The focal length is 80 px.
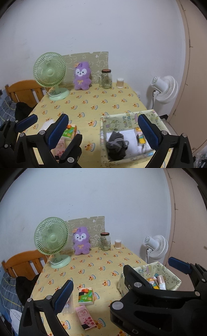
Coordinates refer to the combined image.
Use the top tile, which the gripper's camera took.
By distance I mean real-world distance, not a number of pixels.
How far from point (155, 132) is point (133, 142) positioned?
0.226 metres

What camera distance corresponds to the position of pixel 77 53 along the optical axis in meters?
0.633

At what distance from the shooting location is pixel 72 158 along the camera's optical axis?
0.055 metres

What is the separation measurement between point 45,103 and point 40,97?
37.8cm

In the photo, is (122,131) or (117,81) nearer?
(122,131)

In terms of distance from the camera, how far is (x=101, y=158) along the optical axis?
0.401 ft

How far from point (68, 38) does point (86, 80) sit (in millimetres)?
387

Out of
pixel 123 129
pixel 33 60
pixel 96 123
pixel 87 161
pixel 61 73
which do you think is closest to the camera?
pixel 87 161

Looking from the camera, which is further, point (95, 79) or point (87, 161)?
point (95, 79)

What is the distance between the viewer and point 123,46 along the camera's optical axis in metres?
0.644

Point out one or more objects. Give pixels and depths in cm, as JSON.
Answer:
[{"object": "patterned fabric box", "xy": [103, 127], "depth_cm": 21.4}]

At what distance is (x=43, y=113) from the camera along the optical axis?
374mm

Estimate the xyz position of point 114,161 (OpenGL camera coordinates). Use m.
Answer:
(0.022, -0.154, -0.111)

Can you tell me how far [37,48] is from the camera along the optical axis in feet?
1.803

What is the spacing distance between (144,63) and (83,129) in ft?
2.398

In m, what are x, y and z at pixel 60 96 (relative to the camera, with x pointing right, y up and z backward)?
(-0.295, -0.085, -0.522)

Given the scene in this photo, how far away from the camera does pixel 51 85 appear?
440 millimetres

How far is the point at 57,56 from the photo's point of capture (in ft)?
1.340
